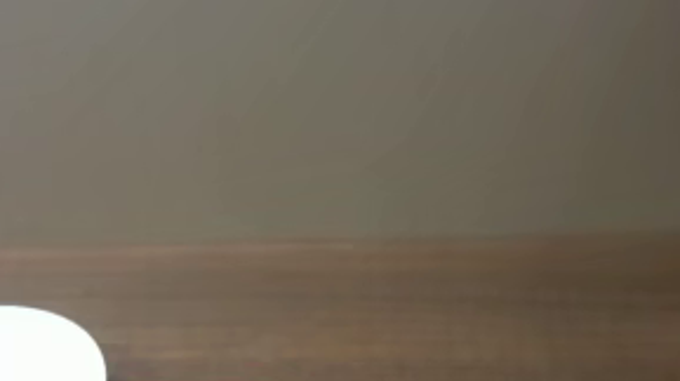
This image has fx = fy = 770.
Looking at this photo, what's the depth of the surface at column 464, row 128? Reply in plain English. That's 59.3 cm.
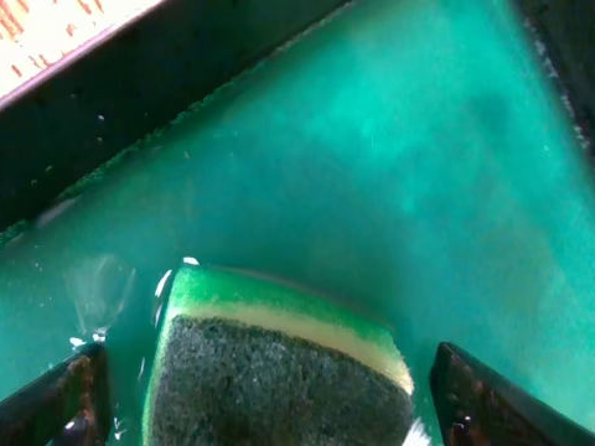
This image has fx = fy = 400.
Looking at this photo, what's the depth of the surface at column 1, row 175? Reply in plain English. That's 6.7 cm.
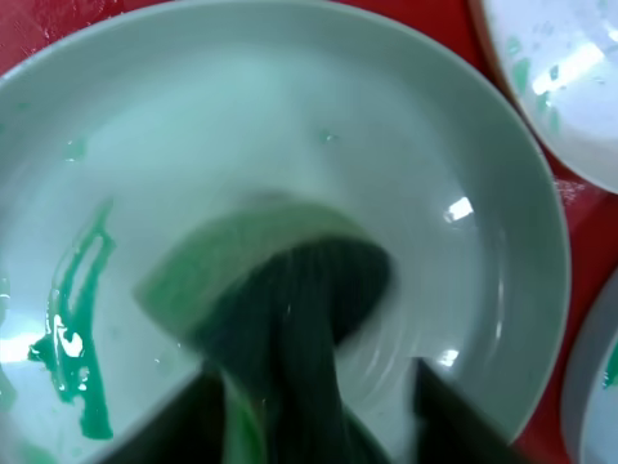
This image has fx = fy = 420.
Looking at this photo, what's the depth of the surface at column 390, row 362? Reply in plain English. That's 14.6 cm.
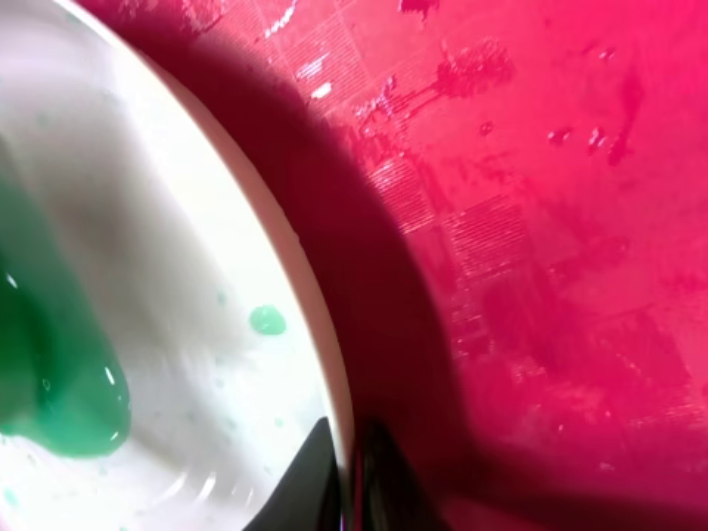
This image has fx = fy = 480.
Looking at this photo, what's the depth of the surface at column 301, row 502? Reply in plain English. That's 6.2 cm.
